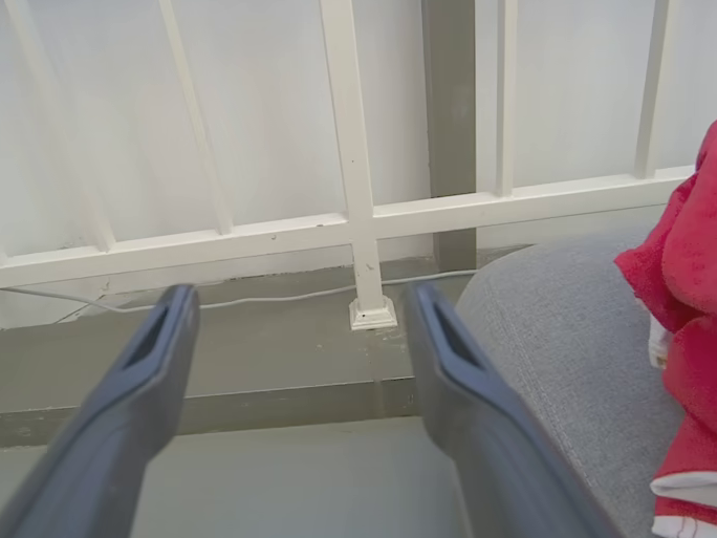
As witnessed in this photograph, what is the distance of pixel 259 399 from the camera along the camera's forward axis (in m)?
0.73

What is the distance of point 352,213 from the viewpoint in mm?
742

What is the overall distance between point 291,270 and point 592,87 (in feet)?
2.04

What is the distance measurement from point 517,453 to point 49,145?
1067 mm

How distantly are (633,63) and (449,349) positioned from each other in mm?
978

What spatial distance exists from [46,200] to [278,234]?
21.63 inches

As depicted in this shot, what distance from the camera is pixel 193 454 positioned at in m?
0.72

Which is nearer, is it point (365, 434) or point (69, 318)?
point (365, 434)

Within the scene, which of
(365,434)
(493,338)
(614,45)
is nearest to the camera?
(493,338)

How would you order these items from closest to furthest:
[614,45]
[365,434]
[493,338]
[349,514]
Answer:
[493,338] → [349,514] → [365,434] → [614,45]

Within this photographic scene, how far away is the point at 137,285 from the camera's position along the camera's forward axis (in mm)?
1050

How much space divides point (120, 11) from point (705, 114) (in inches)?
39.65

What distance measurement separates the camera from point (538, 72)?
89.6 centimetres

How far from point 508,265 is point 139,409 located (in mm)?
425

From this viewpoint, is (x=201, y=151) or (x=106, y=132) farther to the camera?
(x=106, y=132)

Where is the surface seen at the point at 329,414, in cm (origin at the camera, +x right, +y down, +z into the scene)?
(-4.2, 21.0, 74.2)

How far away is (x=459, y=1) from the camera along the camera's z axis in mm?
791

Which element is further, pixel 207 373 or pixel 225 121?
pixel 225 121

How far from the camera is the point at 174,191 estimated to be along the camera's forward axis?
0.97 m

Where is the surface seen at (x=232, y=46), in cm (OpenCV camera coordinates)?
(-21.5, -38.3, 85.0)

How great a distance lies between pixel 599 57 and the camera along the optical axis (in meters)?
0.89

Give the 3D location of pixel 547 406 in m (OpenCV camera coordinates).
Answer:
(0.115, 0.084, 0.334)

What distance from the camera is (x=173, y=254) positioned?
0.75 meters
